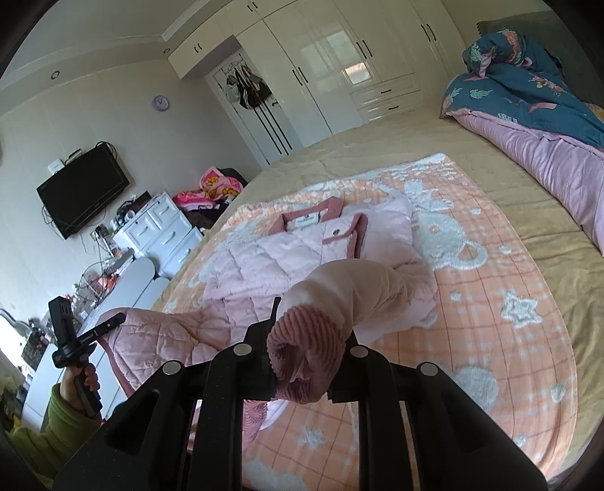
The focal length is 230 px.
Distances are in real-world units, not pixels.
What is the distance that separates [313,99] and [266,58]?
77.1 cm

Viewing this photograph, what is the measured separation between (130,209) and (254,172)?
2.30 meters

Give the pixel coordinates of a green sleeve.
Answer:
(64, 408)

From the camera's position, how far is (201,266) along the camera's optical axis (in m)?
0.84

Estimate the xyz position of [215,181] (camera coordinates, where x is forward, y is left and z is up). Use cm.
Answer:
(234.9, 93.2, 72.5)

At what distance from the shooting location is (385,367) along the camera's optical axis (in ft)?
0.23

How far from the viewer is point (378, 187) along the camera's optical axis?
63.4 centimetres

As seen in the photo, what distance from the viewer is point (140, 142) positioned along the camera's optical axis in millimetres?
1761

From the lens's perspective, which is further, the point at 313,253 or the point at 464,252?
the point at 313,253

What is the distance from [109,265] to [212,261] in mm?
1088

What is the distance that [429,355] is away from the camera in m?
0.24

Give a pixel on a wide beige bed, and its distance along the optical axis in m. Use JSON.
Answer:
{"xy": [396, 140], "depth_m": 0.948}

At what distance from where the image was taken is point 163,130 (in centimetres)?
203.3

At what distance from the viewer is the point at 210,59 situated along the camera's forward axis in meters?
2.17

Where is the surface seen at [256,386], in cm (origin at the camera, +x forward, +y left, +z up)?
(6.9, 1.5, -4.8)

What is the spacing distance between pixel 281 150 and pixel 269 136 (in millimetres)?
296

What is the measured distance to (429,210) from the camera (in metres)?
0.47

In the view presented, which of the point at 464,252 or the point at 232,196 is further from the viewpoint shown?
the point at 232,196

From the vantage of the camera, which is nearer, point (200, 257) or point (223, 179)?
point (200, 257)
